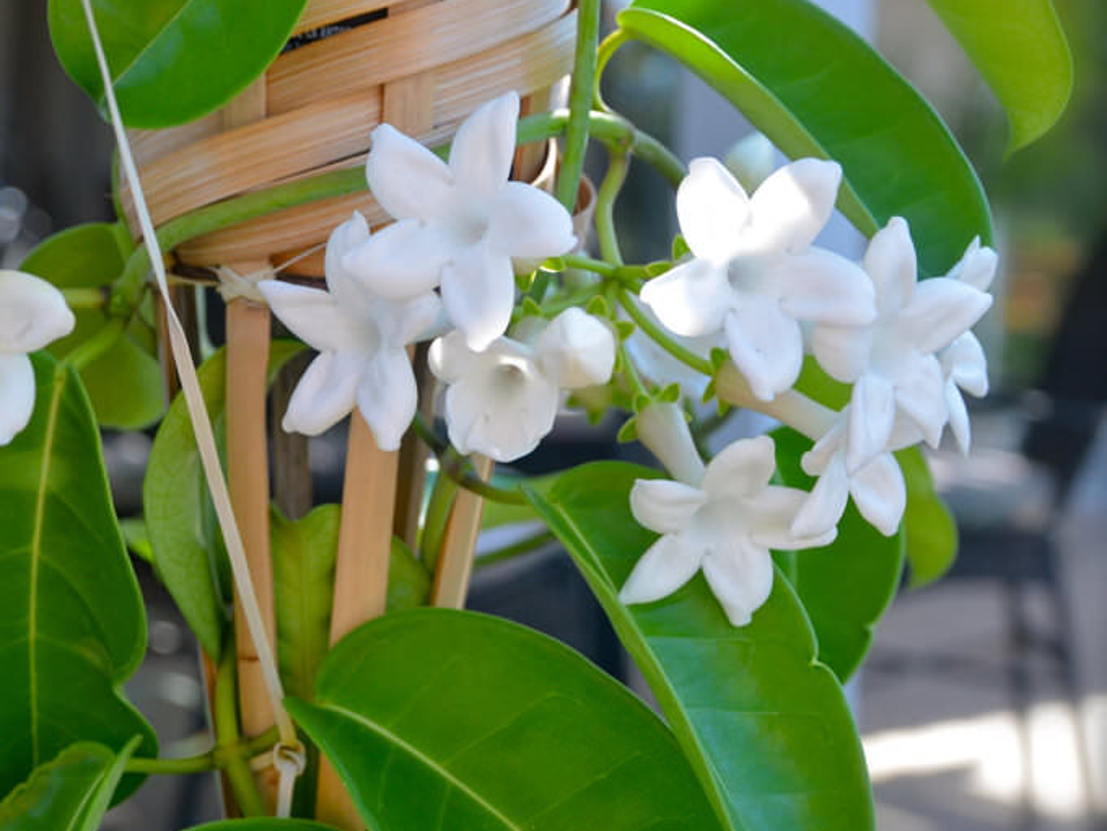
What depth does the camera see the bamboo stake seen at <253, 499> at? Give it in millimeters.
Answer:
Somewhere near 499 millimeters.
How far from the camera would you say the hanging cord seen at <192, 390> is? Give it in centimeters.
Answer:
That's 44.8 centimeters.
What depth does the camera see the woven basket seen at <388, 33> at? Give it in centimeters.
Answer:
It's roughly 47.1 centimeters from the lens.
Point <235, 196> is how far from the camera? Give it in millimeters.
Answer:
Point <235, 196> sits about 482 millimeters away.
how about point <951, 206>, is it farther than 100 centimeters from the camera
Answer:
no
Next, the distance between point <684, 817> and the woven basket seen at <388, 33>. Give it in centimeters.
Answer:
approx 17.0 centimeters
